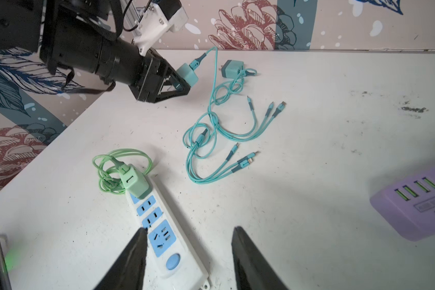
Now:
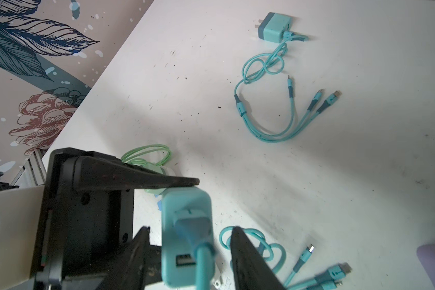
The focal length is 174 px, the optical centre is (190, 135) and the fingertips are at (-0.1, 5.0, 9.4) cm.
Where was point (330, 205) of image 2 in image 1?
[297, 181]
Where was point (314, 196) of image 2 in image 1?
[283, 177]
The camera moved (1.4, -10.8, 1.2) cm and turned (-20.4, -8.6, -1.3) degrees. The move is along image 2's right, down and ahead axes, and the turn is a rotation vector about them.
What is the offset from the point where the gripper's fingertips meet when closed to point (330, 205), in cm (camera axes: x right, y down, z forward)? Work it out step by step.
Same point in image 1: (297, 181)
Lens distortion: small
Corrected for the turn = (297, 181) rotated by (20.4, 8.6, 1.3) degrees = (332, 122)
Shift in y = 122 - 205 = -83 px
Pixels from centre = 122 - 135 = -13 px
Depth = (focal length * move down - pixels from centre * move ahead) / shift = (174 * (-10.8) - (-13) * 1.2) / (-83) = (-1879.2 - (-15.6)) / (-83) = -1863.6 / (-83) = 22.5 cm
Right of the camera ~ 18.2 cm
Down from the camera ~ 8.5 cm
Offset = (right, down, depth) - fingertips = (18.2, 8.5, 22.5) - (-0.1, 5.0, 9.4) = (18.3, 3.5, 13.1) cm
Between the fingers? no
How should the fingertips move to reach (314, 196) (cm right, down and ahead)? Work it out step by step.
Same point in image 1: (283, 177)
Lens distortion: small
Corrected for the turn = (283, 177) rotated by (20.4, 8.6, 1.3) degrees = (317, 118)
Shift in y = 118 - 196 = -78 px
Pixels from centre = 118 - 135 = -17 px
Depth = (focal length * move down - pixels from centre * move ahead) / shift = (174 * (-10.8) - (-17) * 1.2) / (-78) = (-1879.2 - (-20.4)) / (-78) = -1858.8 / (-78) = 23.8 cm
Right of the camera ~ 17.0 cm
Down from the camera ~ 7.9 cm
Offset = (right, down, depth) - fingertips = (17.0, 7.9, 23.8) - (-0.1, 5.0, 9.4) = (17.1, 2.9, 14.4) cm
Between the fingers? no
